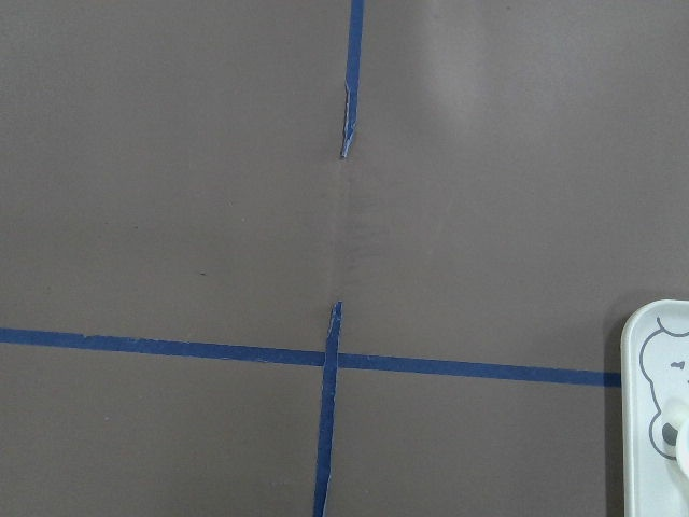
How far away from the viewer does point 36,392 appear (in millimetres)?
332

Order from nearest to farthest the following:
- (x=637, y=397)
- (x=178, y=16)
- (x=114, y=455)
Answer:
(x=114, y=455), (x=637, y=397), (x=178, y=16)

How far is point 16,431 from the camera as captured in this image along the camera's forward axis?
0.33 metres

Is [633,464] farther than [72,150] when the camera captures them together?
No

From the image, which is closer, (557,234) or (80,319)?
(80,319)

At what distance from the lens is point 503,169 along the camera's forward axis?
1.234ft

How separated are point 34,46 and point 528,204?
386 mm

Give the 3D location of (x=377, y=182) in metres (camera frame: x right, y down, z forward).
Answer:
(0.024, -0.058, 0.369)

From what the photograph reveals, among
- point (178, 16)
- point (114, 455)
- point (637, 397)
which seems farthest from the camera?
point (178, 16)

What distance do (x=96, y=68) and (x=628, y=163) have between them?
407 millimetres

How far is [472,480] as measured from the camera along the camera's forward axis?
13.33 inches

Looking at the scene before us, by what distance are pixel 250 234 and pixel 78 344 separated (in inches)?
5.41

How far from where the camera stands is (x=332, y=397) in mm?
342

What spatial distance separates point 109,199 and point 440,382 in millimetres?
267

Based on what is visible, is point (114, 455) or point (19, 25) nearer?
point (114, 455)

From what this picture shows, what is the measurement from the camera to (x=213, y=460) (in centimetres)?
33.2

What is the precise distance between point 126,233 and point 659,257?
0.39m

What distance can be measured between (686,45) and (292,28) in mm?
318

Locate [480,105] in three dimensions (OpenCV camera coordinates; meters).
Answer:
(0.104, -0.120, 0.384)

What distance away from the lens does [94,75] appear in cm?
37.0

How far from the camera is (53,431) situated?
1.080 ft

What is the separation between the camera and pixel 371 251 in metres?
0.36

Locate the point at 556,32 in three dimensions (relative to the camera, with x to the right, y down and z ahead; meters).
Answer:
(0.168, -0.182, 0.398)
